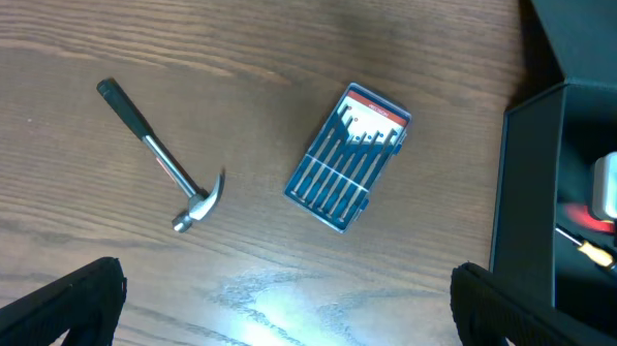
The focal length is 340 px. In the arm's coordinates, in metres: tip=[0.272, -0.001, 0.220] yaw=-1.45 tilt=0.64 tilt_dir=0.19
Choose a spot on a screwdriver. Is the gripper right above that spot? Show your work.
Screwdriver: at (599, 256)
Going straight down, the gripper lands at: (299, 238)
Offset right in the picture ≈ 0.262 m
Offset up in the picture ≈ -0.012 m
Picture right, in the arm's axes = (cos(yaw), sin(yaw)) = (cos(-1.45), sin(-1.45)) = (0.121, -0.993)
Picture up, in the arm's axes = (-sin(yaw), cos(yaw)) = (0.993, 0.121)
Move = offset right · picture right + offset up · picture up = 0.262 · (0.121, -0.993) + (-0.012) · (0.993, 0.121) = (0.020, -0.262) m
New position = tip + move = (0.272, -0.001) + (0.020, -0.262) = (0.292, -0.263) m
Distance to move = √(0.020² + (-0.262)²) = 0.263 m
Lined up (within 0.02 m)? 0.263 ≥ 0.02, so no
